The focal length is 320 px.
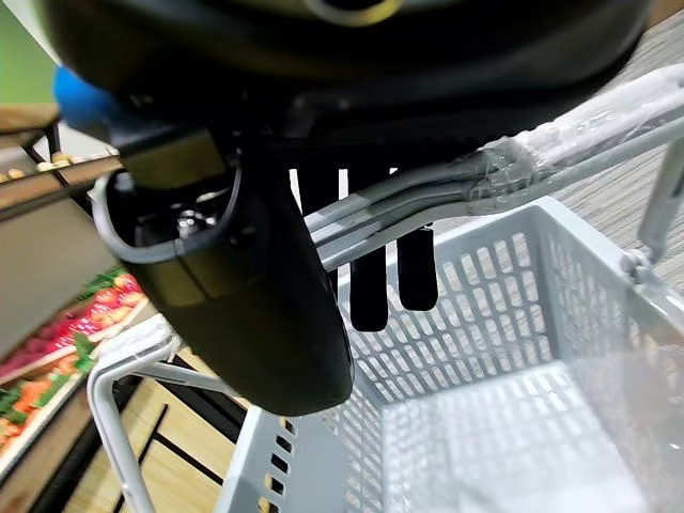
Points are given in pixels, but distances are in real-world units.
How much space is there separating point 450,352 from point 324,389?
0.312 metres

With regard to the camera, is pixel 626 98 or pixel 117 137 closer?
pixel 117 137

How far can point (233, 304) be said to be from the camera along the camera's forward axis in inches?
2.21

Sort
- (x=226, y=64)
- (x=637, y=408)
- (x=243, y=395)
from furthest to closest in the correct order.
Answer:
(x=637, y=408), (x=243, y=395), (x=226, y=64)

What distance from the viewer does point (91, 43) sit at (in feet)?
0.140

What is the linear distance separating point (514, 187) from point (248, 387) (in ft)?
0.276

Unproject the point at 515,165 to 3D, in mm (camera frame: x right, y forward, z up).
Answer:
(47, 86, 27)

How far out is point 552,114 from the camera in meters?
0.061

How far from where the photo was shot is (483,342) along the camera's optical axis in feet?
1.109

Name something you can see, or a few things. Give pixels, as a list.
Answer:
- wire handle (426, 208)
- basket floor (513, 418)

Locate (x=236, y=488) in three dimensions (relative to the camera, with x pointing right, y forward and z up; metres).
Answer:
(-0.071, 0.219, -0.152)

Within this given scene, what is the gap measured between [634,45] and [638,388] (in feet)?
0.746

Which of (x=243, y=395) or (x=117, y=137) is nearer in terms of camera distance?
(x=117, y=137)

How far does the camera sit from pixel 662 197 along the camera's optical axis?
117mm

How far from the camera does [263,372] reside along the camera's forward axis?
69 mm

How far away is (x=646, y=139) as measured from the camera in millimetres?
88

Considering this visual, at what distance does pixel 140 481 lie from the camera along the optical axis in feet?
0.484

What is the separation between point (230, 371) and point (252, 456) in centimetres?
21.4
